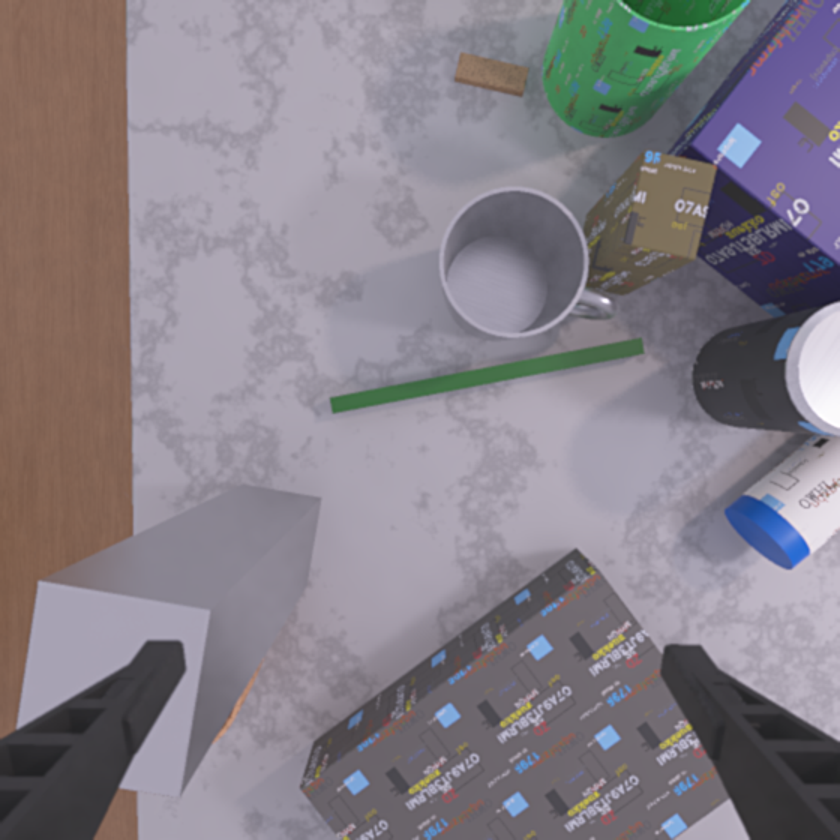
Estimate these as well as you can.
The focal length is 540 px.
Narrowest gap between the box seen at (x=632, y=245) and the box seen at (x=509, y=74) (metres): 0.096 meters
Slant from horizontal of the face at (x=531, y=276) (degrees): 0 degrees
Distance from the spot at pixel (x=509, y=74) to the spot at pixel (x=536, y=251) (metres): 0.125 meters
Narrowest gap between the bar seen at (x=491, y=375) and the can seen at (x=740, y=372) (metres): 0.040 meters
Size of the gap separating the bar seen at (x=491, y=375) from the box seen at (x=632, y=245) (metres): 0.032 meters
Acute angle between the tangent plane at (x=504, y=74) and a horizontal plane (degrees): 0 degrees
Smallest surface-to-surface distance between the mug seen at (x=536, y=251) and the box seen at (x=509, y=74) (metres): 0.097 meters
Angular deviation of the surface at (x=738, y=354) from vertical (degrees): 0 degrees
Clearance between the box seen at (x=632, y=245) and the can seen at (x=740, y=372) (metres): 0.067 meters
